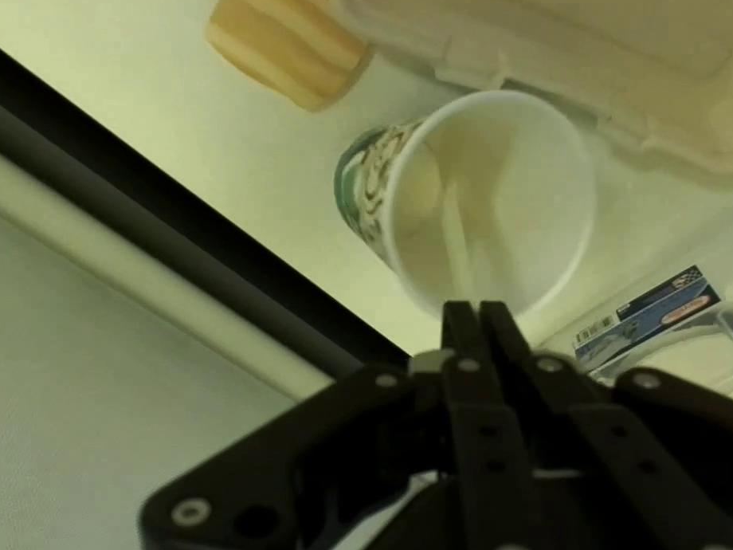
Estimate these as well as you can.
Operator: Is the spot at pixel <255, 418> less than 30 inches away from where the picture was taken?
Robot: yep
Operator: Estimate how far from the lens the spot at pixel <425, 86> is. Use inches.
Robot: Around 11.8 inches.
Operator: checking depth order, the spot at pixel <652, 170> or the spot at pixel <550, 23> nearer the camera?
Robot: That's the spot at pixel <550, 23>.
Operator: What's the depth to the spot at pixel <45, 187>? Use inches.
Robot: The depth is 14.2 inches.
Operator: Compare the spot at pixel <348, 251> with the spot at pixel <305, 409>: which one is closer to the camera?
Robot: The spot at pixel <305, 409> sits closer.
